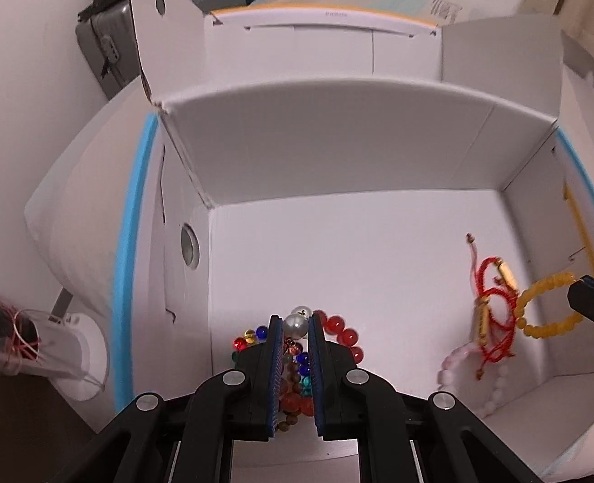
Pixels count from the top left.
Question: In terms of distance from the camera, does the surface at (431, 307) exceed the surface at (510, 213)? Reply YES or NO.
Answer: NO

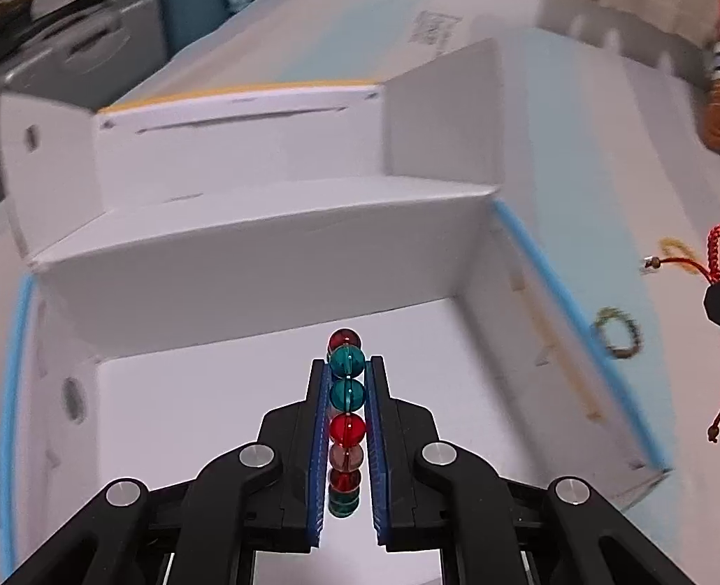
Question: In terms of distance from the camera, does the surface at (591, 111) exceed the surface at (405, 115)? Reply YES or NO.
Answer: YES

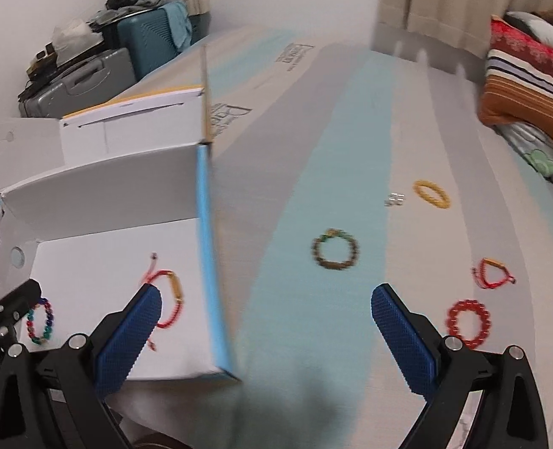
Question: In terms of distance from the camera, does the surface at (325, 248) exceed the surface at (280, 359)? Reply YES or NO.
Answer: YES

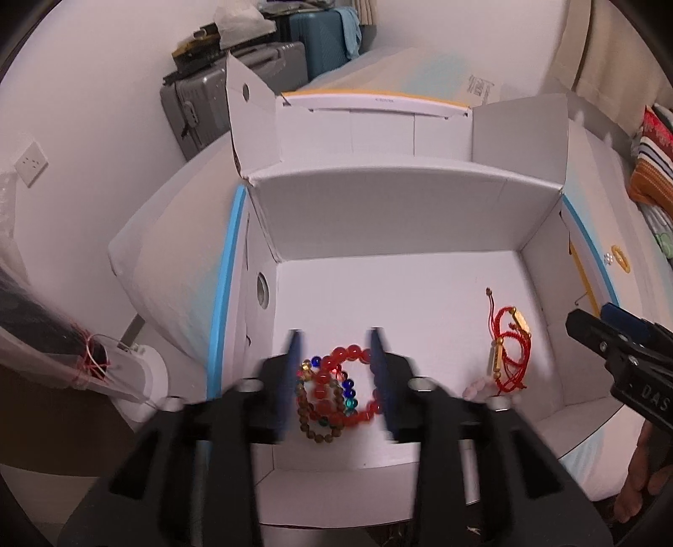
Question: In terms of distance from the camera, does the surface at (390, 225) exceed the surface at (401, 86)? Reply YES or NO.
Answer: NO

